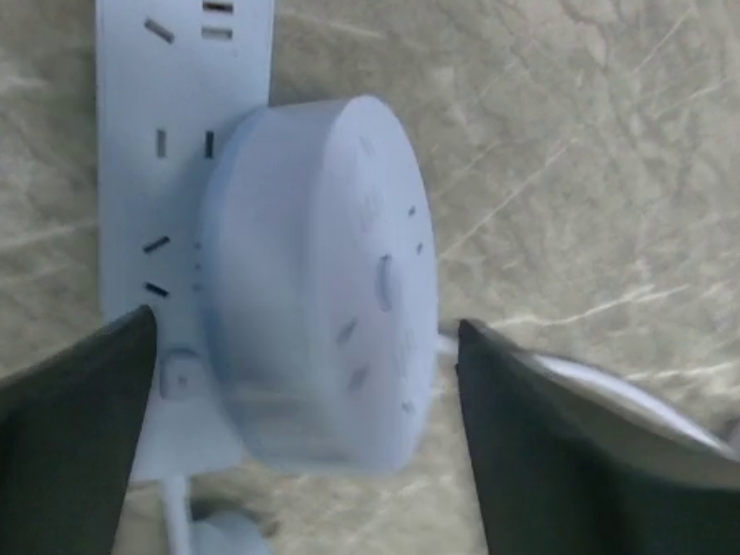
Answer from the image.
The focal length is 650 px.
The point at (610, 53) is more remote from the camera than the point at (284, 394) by nine centimetres.
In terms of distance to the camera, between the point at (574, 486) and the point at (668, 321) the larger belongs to the point at (668, 321).
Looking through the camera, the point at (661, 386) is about thirty-three centimetres away.
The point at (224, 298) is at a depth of fifteen centimetres.
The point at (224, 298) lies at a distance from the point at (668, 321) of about twenty-four centimetres.
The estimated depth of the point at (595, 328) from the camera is thirty centimetres.
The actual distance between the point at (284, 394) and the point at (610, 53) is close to eighteen centimetres.
